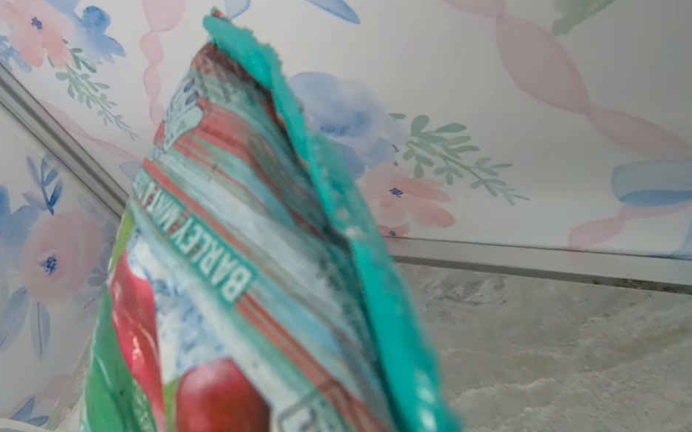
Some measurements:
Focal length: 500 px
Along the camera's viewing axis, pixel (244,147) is 90 mm out.
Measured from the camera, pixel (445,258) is 553 mm away.
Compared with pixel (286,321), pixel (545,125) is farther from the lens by 360 mm.
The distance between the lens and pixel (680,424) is 422 mm.
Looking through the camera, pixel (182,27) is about 438 mm away.
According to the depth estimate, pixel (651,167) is 441 mm from the camera.
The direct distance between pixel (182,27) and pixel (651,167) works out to 383 mm.
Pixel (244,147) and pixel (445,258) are 480 mm apart.
